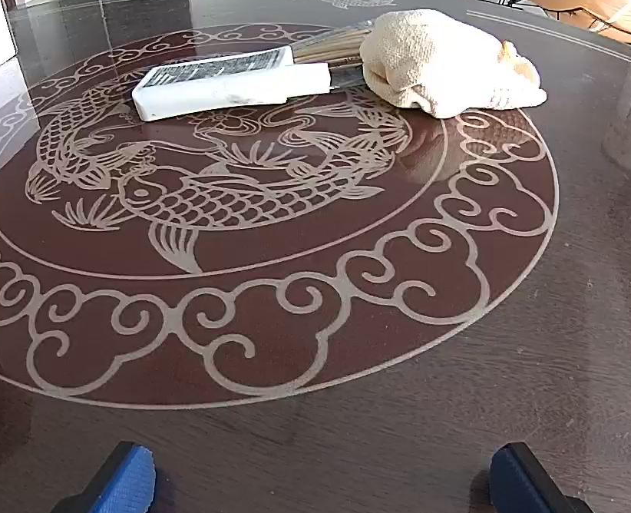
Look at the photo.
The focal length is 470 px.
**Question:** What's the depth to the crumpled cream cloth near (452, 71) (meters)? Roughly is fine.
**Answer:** Looks like 0.21 meters.

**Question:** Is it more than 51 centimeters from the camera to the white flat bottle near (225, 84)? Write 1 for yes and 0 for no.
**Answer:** 0

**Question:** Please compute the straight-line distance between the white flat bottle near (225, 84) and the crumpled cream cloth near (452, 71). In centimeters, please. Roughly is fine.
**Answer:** Roughly 11 centimeters.

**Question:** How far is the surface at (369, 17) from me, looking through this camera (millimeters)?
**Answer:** About 367 millimeters from the camera.

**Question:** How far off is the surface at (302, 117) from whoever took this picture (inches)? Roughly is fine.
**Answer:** The surface at (302, 117) sits about 9 inches away.

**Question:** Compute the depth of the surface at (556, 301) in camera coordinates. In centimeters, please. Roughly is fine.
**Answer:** The surface at (556, 301) sits about 15 centimeters away.

